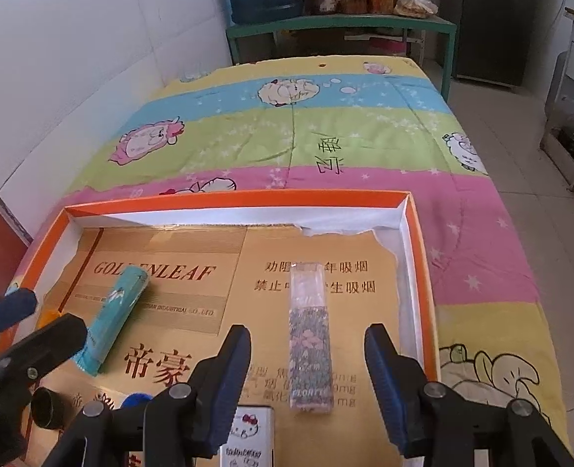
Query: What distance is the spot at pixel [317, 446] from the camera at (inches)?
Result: 4.7 in
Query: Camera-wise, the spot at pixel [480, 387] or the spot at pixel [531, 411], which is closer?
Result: the spot at pixel [531, 411]
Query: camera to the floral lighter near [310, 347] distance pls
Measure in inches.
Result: 5.3 in
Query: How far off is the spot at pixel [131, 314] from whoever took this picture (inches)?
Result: 7.2 in
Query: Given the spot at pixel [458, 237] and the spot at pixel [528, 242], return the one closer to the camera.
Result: the spot at pixel [458, 237]
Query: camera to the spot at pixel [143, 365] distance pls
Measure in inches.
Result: 6.2 in
